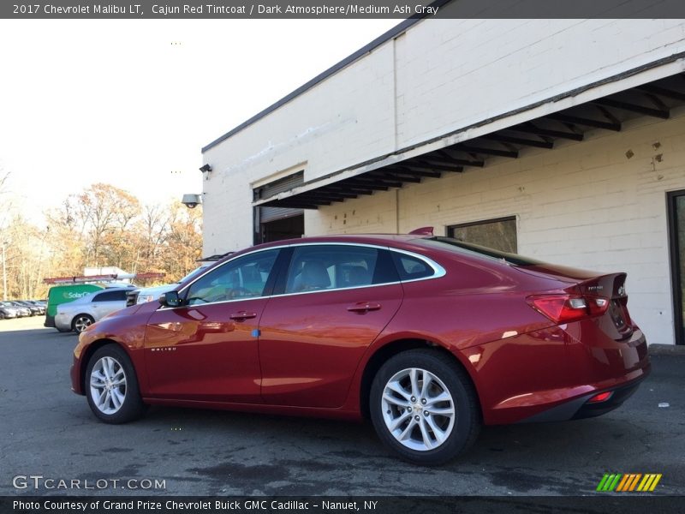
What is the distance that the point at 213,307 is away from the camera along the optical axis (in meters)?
4.70

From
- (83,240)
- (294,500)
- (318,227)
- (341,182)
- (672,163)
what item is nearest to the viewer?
(294,500)

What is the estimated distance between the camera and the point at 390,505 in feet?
10.4

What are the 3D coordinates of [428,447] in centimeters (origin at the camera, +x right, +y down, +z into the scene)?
(56, 124, 365)

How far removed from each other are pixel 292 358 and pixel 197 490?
3.66ft

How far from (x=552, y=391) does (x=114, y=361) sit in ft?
12.5

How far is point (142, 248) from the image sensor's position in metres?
67.1

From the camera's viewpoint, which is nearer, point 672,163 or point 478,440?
point 478,440

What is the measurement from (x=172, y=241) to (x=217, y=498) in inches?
2607

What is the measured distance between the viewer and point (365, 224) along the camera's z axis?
14383 mm

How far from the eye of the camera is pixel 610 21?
334 inches

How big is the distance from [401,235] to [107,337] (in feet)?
9.46

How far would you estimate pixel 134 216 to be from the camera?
66.9 metres

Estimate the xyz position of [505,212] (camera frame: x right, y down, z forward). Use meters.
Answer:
(3.00, -0.83, 10.34)

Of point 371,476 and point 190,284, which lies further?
point 190,284

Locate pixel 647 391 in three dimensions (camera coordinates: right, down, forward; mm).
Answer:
(3116, 1376, 5734)

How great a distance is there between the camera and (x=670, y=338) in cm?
785

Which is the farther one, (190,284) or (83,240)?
(83,240)

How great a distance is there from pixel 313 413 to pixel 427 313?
1183 millimetres

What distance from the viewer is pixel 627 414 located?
4949 mm

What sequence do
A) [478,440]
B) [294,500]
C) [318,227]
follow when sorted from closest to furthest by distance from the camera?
1. [294,500]
2. [478,440]
3. [318,227]

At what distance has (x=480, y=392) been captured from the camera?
11.5ft

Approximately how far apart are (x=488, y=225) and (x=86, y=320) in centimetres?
1260
